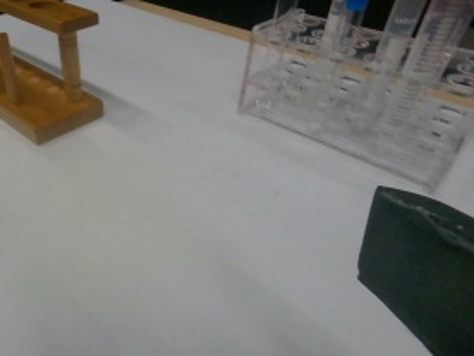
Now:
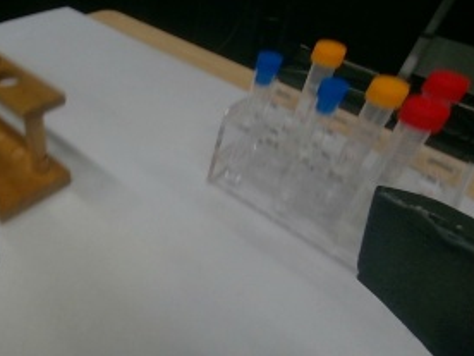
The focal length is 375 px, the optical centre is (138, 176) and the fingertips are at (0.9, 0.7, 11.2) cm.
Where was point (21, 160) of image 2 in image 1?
[56, 94]
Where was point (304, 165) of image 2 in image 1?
[337, 76]
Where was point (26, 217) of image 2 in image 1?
[62, 140]
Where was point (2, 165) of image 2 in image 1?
[38, 96]
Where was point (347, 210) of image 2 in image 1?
[386, 117]
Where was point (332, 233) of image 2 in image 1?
[371, 144]
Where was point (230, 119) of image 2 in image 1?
[258, 39]
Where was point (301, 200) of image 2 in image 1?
[337, 113]
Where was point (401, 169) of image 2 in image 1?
[442, 61]
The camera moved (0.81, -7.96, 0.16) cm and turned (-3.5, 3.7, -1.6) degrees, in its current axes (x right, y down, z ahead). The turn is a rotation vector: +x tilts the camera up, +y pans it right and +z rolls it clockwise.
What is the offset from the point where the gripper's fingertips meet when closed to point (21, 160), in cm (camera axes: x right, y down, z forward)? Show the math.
Same point in image 1: (56, 94)
Lens distortion: small
Corrected for the turn = (56, 94) rotated by (3.5, -3.7, 1.6) degrees = (31, 65)
Parallax in y = 65 − 160 = -95 px
Pixels from centre = 65 − 176 = -111 px
Depth = (focal length × move down − pixels from centre × move ahead) / parallax = (375 × (-7.96) − (-111) × 0.16) / (-95) = (-2985 − (-17.76)) / (-95) = -2967.24 / (-95) = 31.2 cm
Right of the camera = (x − centre x) × depth / focal length = (21 − 138) × 31.2 / 375 = -9.7 cm
Down from the camera = (y − centre y) × depth / focal length = (160 − 176) × 31.2 / 375 = -1.3 cm
Offset = (right, down, depth) − fingertips = (-9.7, -1.3, 31.2) − (0.9, 0.7, 11.2) = (-10.6, -2.0, 20.0) cm
Is that point where the fingertips would close? no
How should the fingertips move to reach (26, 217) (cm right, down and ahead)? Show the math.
Same point in image 1: (62, 140)
Lens distortion: small
Corrected for the turn = (62, 140) rotated by (3.5, -3.7, 1.6) degrees = (37, 113)
Parallax in y = 113 − 217 = -104 px
Pixels from centre = 113 − 176 = -63 px
Depth = (focal length × move down − pixels from centre × move ahead) / parallax = (375 × (-7.96) − (-63) × 0.16) / (-104) = (-2985 − (-10.08)) / (-104) = -2974.92 / (-104) = 28.6 cm
Right of the camera = (x − centre x) × depth / focal length = (26 − 138) × 28.6 / 375 = -8.5 cm
Down from the camera = (y − centre y) × depth / focal length = (217 − 176) × 28.6 / 375 = 3.1 cm
Offset = (right, down, depth) − fingertips = (-8.5, 3.1, 28.6) − (0.9, 0.7, 11.2) = (-9.4, 2.4, 17.4) cm
Is that point where the fingertips would close? no
